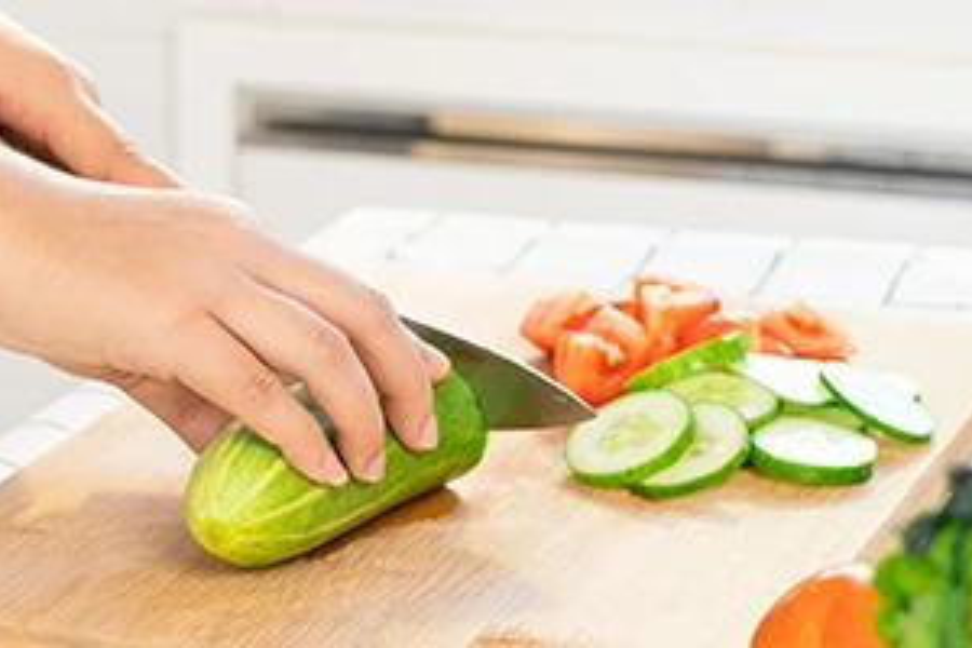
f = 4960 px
**0.09 m of clearance, enough for the cucumber at (309, 510)?**
yes

**What depth would a depth sensor at the camera report for the cucumber at (309, 510) (m)? Round it.**
Estimated at 1.4 m.

